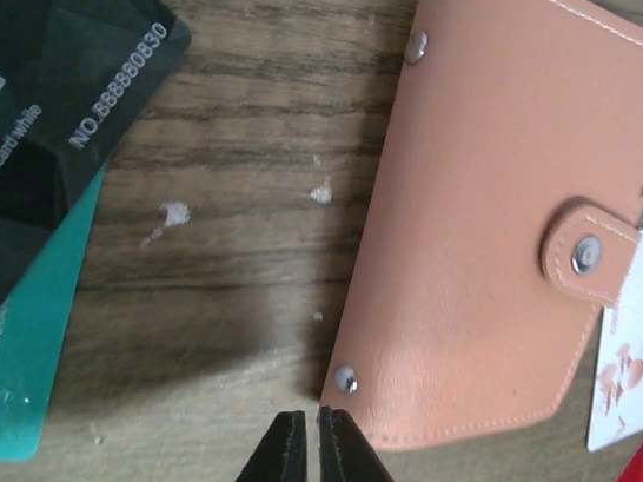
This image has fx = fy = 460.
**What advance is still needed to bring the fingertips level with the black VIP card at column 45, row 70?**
0.6 in

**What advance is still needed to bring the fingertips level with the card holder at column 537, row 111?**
1.3 in

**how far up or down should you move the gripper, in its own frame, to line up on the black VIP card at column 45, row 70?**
2.7 in up

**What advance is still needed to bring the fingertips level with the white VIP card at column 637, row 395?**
2.6 in

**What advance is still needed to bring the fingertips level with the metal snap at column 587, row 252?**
1.2 in

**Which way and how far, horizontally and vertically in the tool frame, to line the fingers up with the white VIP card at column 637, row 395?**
4.9 in to the right, 1.8 in down

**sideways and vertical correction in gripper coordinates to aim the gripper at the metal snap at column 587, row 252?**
2.6 in to the right, 1.1 in up

